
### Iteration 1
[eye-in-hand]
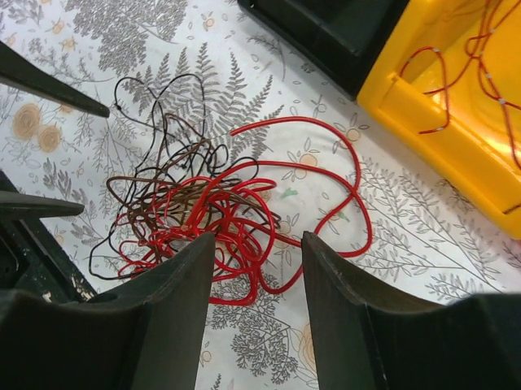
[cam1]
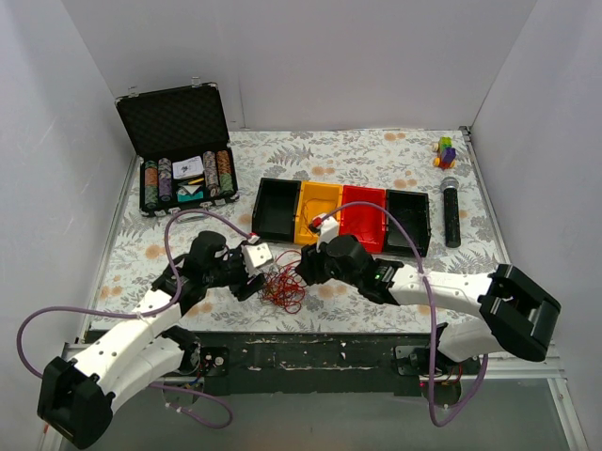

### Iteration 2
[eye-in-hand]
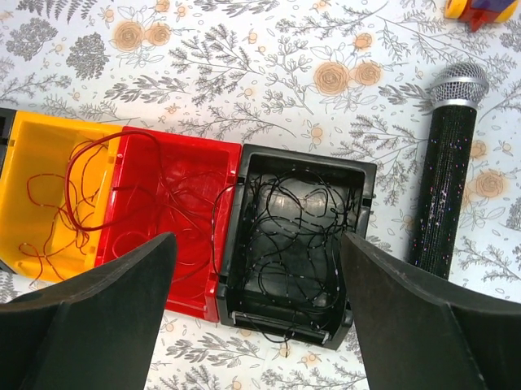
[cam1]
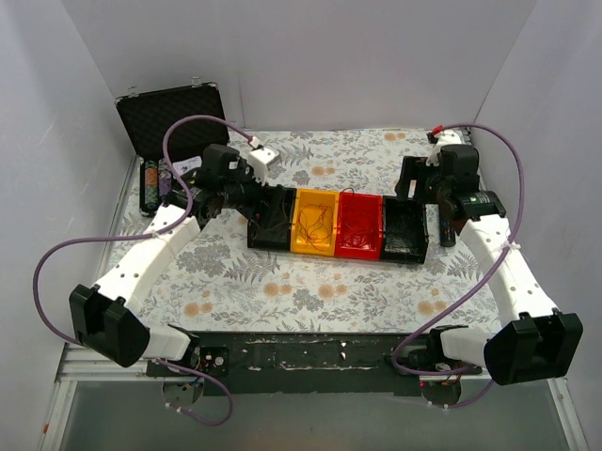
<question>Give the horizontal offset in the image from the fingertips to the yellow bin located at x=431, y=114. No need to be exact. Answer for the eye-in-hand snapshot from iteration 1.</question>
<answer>Right: 9 centimetres.</answer>
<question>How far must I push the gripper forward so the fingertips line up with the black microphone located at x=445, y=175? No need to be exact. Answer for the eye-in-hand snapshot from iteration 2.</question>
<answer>~13 centimetres.</answer>
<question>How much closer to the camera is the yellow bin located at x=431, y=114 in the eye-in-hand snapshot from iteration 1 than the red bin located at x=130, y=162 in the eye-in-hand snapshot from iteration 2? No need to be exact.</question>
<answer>14 centimetres.</answer>
